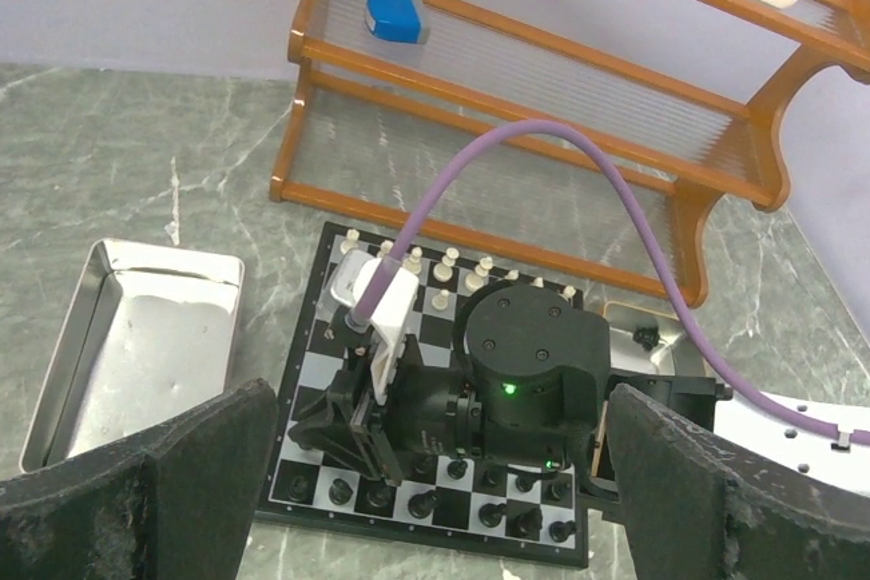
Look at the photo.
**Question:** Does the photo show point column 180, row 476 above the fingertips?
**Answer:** No

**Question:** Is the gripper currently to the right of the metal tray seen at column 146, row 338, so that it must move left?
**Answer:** Yes

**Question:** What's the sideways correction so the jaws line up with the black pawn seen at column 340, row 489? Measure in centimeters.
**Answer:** Left by 8.6 centimeters

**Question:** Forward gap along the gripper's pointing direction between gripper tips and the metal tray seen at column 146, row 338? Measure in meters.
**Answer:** Around 0.204 meters

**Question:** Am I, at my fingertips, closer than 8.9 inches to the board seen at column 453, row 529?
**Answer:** No

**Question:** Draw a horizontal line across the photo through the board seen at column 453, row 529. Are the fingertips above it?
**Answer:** Yes

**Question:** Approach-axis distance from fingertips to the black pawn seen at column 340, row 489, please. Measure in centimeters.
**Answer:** Around 9.2 centimeters

